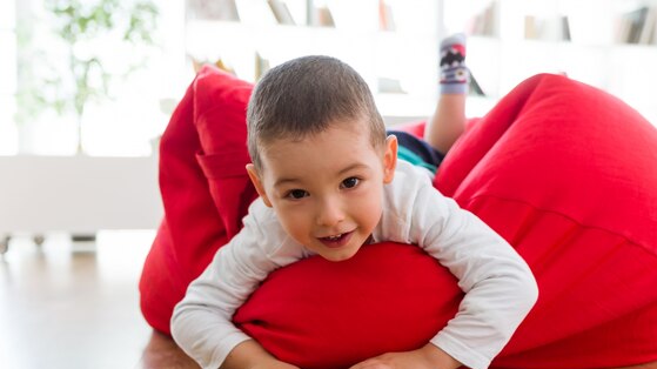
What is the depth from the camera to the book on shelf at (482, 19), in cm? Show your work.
Edge pixels: (492, 1), (492, 37)
Real size parallel to the image plane: about 20.3 cm
Size in the image = 37 - 1 = 36 px
Focal length: about 780 px
Distance = focal length * real size / size in the image = 780 * 20.3 / 36 = 439.8 cm
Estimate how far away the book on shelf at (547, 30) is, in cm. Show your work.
Edge pixels: (524, 28), (569, 28)
Real size parallel to the image plane: about 26.3 cm
Size in the image = 569 - 524 = 45 px
Distance = focal length * real size / size in the image = 780 * 26.3 / 45 = 455.9 cm
